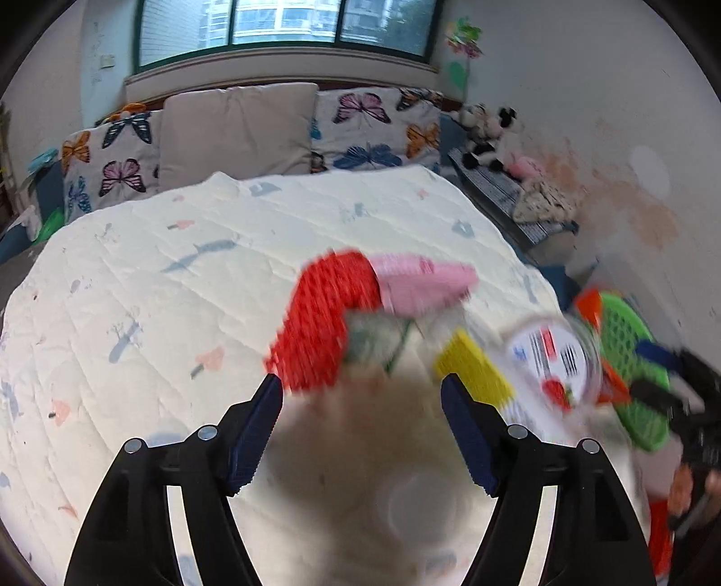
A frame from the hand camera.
As seen in the photo, which lies farther from the camera: the point at x=208, y=90 or the point at x=476, y=442? -> I think the point at x=208, y=90.
Find the distance between the point at x=305, y=256 and the camera. Give it in cm. A rough figure will do. -> About 28 cm from the camera.
Give the depth of the point at x=317, y=201 relative to the camera. Give it in cm. A rough figure will do. -> About 35 cm.
How far does the point at x=279, y=346 lie from the point of view of this shot, in cm? A rough figure will do. -> The depth is 16 cm.
please estimate depth for the point at x=542, y=407
Give it in cm. A rough figure will do. -> 12 cm.
Tell me how far into the scene the point at x=431, y=283 sits, measured from the camera. Give it in cm. A rough figure will do. -> Depth: 16 cm.
How far apart are the point at x=317, y=201 and the point at x=476, y=442 in real space, point to point, in cm? A rough figure will do. -> Straight line: 35 cm.
